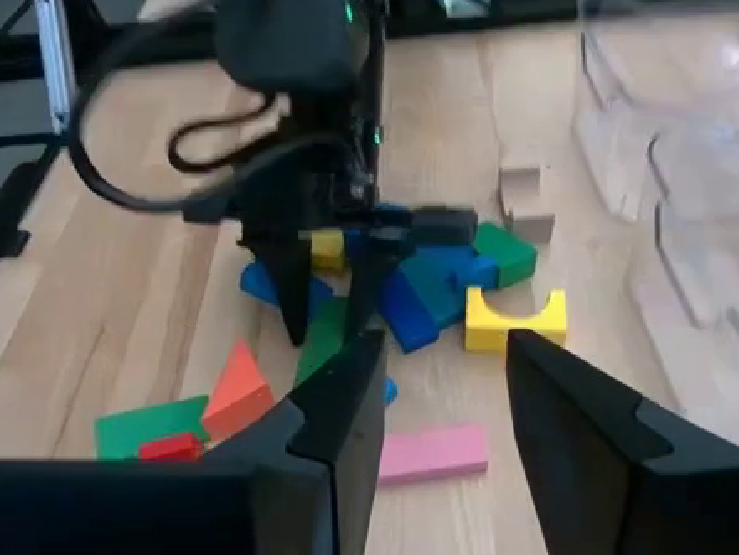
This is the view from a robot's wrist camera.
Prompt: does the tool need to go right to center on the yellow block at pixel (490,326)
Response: yes

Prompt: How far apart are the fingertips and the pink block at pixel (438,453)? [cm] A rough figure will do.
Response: The Euclidean distance from the gripper fingertips to the pink block at pixel (438,453) is 21 centimetres.

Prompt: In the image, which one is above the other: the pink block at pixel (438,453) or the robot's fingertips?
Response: In the image, the robot's fingertips are above the pink block at pixel (438,453).

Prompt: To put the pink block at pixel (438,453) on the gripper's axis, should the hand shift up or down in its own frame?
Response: For pointing at the pink block at pixel (438,453), the required vertical shift in the tool frame is down.

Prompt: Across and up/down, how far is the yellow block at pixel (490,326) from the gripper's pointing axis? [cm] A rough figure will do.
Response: The sideways and vertical offset from the gripper's axis to the yellow block at pixel (490,326) is 4 centimetres to the right and 10 centimetres down.

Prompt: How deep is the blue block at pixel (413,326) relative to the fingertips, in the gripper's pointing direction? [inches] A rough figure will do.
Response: In the gripper's forward direction, the gap from the tips to the blue block at pixel (413,326) measures 9 inches.

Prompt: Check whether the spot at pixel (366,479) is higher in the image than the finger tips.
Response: No.

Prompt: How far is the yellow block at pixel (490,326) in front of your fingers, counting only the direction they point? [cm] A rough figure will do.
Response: Depth-wise, along the approach, the yellow block at pixel (490,326) lies in front of the fingers by 19 centimetres.

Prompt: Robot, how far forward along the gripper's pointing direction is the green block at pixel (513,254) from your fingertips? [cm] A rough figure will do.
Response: The approach depth from the fingertips to the green block at pixel (513,254) is about 25 centimetres.

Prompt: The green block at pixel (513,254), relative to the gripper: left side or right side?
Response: The green block at pixel (513,254) is positioned to the gripper's right.

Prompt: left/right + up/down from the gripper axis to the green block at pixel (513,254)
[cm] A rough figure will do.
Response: Aligning the claw with the green block at pixel (513,254) in the gripper's own frame takes 7 centimetres to the right and 7 centimetres down.

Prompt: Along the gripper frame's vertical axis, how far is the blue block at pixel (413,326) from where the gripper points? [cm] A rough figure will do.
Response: The up/down move of the end effector in its own frame that lines it up with the blue block at pixel (413,326) is 11 centimetres down.

